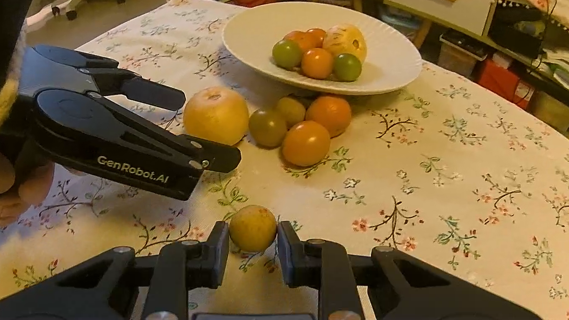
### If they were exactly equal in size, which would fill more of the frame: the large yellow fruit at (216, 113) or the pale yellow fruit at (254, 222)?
the pale yellow fruit

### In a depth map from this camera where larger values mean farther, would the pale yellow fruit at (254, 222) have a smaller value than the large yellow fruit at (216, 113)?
yes

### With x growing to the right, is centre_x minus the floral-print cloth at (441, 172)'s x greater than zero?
no

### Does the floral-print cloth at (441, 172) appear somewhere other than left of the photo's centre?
yes

